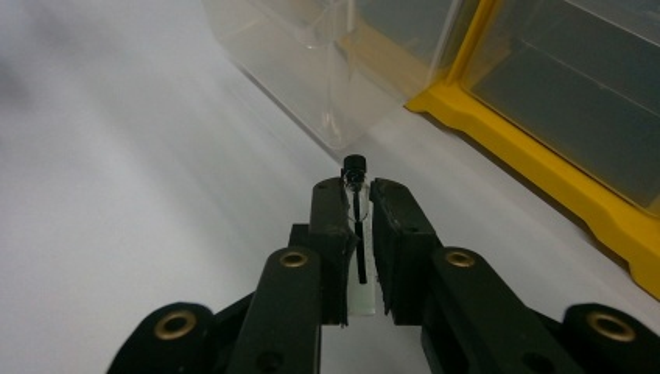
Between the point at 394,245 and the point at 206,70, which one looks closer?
the point at 394,245

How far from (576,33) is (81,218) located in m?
0.240

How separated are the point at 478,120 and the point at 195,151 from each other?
0.523 feet

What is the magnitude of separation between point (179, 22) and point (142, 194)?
150 millimetres

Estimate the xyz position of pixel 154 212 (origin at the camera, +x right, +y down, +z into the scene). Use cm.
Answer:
(-9.1, 1.4, 17.5)

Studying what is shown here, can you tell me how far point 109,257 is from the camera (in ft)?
0.532

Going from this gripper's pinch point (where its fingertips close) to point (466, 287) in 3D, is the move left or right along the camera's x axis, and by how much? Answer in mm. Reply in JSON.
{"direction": "right", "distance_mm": 16}

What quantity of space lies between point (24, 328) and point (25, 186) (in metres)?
0.077

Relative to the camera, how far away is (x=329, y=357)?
144 mm

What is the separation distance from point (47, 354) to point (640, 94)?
0.258m

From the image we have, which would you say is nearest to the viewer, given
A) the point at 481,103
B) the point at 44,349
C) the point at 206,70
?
the point at 44,349

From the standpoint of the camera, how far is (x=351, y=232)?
86mm

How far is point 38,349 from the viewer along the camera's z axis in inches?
5.56

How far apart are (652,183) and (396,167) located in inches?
4.41

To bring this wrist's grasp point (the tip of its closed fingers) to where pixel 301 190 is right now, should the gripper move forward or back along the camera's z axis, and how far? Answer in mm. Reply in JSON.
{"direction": "forward", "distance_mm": 72}

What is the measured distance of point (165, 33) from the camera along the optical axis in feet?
0.816

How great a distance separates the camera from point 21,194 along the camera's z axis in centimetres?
17.8

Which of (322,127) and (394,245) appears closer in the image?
(394,245)

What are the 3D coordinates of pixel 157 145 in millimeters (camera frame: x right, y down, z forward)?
(-100, -24, 197)

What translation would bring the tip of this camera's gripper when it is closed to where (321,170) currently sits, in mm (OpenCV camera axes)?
(-13, -16, 79)

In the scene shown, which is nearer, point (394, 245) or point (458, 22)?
point (394, 245)

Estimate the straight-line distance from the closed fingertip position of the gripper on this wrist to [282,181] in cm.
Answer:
8.3

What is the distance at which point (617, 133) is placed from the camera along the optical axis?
0.465 ft

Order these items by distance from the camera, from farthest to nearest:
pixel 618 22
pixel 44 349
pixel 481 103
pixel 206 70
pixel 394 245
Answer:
pixel 206 70, pixel 481 103, pixel 44 349, pixel 618 22, pixel 394 245

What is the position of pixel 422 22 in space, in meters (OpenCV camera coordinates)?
(0.038, -0.066, 0.137)

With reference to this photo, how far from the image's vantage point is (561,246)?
17.2cm

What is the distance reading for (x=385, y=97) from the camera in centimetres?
16.2
